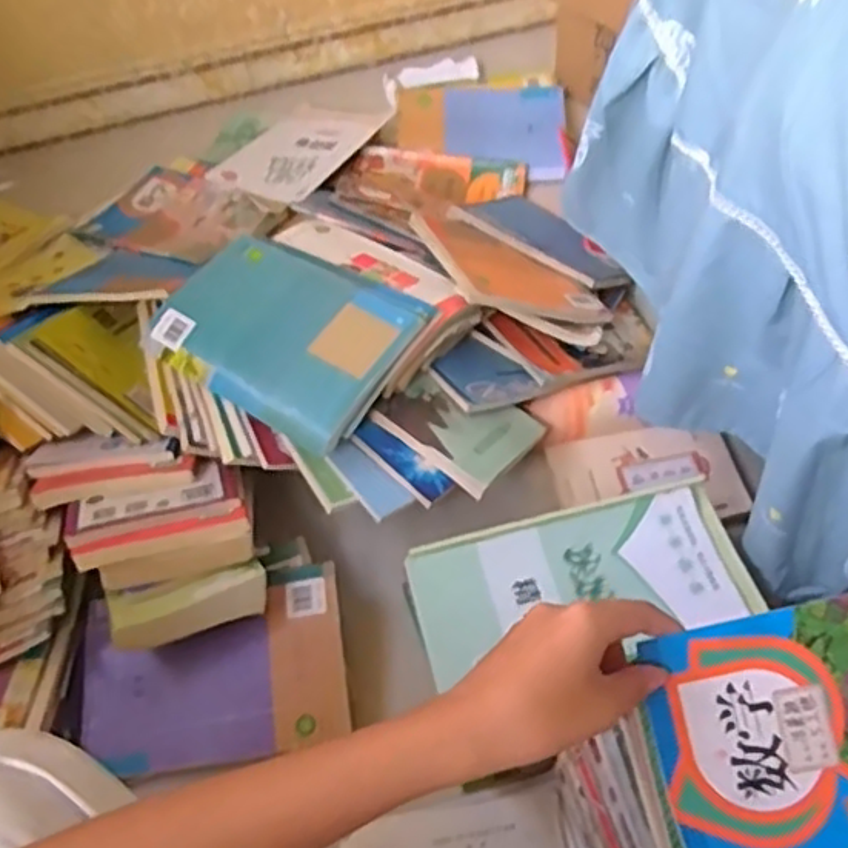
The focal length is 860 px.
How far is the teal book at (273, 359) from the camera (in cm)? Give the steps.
Endpoints: (193, 273), (381, 391)
Real size ≈ 23.8 cm
Apparent size = √((381 - 193)² + (391 - 273)²) = 222 px
Distance = focal length · real size / apparent size = 860 · 23.8 / 222 = 92.2 cm
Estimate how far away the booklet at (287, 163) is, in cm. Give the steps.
Endpoints: (210, 176), (386, 115)
Real size ≈ 28.6 cm
Apparent size = √((386 - 210)² + (176 - 115)²) = 186 px
Distance = focal length · real size / apparent size = 860 · 28.6 / 186 = 132.2 cm
